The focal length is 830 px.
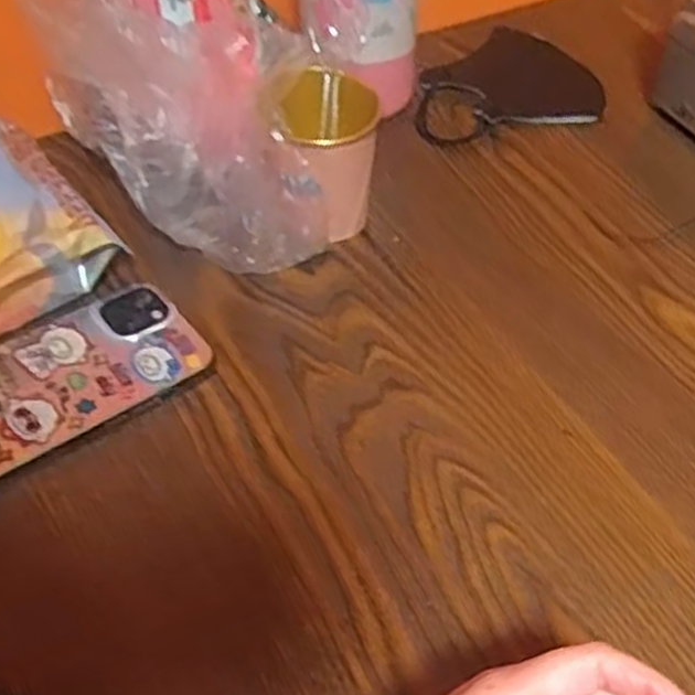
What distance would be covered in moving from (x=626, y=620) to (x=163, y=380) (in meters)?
0.258

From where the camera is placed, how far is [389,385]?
446 mm

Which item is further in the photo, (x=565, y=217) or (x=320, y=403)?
(x=565, y=217)

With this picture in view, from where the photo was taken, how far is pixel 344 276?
1.653 feet

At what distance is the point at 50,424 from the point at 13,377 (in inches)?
1.43

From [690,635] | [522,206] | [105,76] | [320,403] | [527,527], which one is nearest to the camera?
[690,635]

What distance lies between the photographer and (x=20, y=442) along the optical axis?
417 mm

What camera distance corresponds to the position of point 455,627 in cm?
35.5

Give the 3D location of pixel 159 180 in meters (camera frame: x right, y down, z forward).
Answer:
(-0.101, -0.090, 0.500)

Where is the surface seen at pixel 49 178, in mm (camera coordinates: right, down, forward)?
(-160, -89, 505)

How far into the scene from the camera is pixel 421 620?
0.356 m

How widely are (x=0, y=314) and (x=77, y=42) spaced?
0.149 metres

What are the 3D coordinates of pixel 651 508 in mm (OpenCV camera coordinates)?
(150, 79, 389)

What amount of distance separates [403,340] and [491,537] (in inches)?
5.23

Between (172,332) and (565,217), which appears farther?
(565,217)

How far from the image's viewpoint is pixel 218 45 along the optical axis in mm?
520

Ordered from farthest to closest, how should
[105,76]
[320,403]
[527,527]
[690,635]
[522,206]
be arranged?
[522,206], [105,76], [320,403], [527,527], [690,635]

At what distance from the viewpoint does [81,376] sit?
0.445 metres

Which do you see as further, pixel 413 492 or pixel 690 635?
pixel 413 492

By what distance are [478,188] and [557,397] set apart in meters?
0.179

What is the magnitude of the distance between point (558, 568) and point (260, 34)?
1.200ft

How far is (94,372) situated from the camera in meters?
0.447

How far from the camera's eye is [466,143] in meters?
0.586
